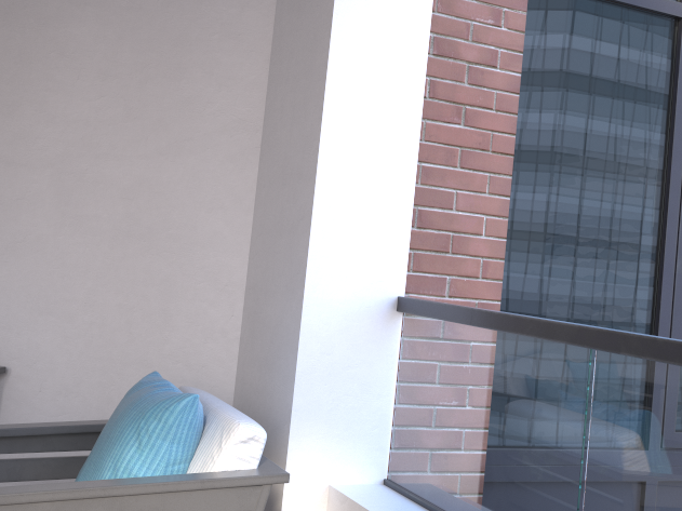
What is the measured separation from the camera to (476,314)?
267cm

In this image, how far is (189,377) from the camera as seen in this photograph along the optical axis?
142 inches

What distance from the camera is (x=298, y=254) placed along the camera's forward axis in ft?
10.0

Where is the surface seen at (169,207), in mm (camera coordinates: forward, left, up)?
(3663, 654, 182)

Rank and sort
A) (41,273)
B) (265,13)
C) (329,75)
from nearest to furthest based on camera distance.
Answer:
(329,75)
(265,13)
(41,273)

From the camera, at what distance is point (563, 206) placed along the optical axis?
3.74m

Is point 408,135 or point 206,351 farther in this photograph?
point 206,351

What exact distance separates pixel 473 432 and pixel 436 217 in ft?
2.60

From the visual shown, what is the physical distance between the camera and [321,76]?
3034 millimetres

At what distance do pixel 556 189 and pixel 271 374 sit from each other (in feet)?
4.46

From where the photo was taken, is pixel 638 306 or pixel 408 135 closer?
pixel 408 135

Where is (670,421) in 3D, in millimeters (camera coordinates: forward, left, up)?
(1986, -680, -343)

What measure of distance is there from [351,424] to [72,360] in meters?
1.30

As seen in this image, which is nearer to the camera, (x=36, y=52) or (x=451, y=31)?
(x=451, y=31)

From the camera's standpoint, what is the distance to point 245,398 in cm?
340

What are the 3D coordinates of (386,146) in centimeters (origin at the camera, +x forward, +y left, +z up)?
(308, -15, 35)

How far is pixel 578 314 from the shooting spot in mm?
3782

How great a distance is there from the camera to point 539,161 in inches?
145

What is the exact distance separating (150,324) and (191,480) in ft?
4.53

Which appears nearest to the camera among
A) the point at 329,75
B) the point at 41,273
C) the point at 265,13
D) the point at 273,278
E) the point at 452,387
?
the point at 452,387

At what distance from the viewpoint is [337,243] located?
303 cm

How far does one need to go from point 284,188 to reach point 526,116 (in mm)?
1045

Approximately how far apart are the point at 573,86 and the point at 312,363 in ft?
5.24
